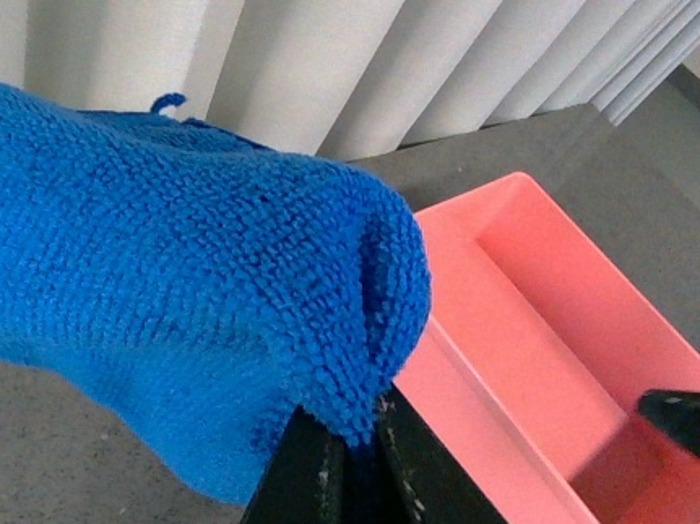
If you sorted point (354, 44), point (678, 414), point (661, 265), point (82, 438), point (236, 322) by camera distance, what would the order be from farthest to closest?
point (661, 265)
point (354, 44)
point (82, 438)
point (678, 414)
point (236, 322)

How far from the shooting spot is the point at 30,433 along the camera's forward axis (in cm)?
43.7

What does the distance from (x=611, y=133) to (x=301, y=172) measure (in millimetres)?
1135

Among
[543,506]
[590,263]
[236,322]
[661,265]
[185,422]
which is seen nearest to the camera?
[236,322]

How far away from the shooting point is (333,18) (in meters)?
0.54

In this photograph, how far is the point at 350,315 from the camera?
0.09m

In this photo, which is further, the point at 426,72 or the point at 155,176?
the point at 426,72

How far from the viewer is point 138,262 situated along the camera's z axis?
94 mm

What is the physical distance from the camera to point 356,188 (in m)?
0.10

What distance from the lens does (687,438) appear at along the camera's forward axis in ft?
0.97

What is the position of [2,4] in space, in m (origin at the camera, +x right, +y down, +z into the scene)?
(-0.199, -0.148, 0.352)

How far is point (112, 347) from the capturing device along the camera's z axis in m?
0.10

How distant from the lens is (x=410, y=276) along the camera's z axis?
99mm

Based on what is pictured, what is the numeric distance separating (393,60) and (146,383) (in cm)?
60.8

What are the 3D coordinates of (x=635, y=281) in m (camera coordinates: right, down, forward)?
(0.365, 0.025, 0.871)

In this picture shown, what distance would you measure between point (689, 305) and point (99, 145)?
3.020 feet

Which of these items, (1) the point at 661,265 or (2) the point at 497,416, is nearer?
(2) the point at 497,416

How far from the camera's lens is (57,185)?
99 mm

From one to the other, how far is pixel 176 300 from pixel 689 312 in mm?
912

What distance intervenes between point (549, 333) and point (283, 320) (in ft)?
2.24

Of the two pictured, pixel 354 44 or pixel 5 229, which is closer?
pixel 5 229

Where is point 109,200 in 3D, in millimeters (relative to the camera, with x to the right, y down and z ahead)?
(-37, -10, 98)

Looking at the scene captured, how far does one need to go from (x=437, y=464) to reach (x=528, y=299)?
695 millimetres
